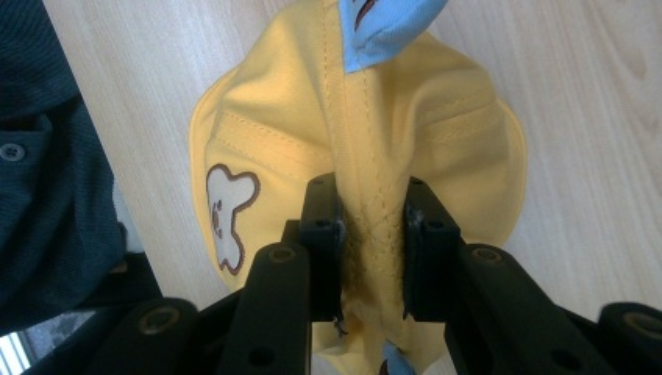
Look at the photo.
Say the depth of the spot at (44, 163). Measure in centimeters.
Approximately 26.3cm.
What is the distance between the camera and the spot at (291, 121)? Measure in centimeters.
Approximately 11.5cm.
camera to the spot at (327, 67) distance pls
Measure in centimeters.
Approximately 8.8cm.
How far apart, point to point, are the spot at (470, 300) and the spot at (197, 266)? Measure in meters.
Approximately 0.216m.
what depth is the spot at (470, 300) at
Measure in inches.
Approximately 2.5in.
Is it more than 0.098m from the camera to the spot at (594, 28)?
Yes.
